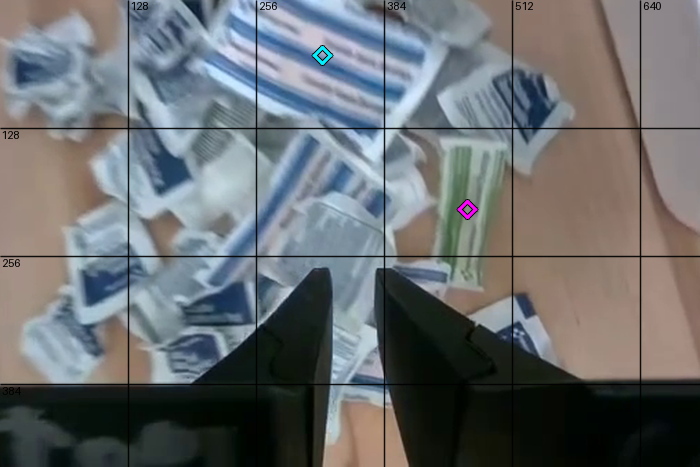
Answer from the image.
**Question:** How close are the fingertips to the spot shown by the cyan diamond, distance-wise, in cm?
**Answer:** 10.8

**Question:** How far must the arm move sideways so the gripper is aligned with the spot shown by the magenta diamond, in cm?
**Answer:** right by 4.7

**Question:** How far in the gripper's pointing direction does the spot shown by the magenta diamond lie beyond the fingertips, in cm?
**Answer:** 7.2

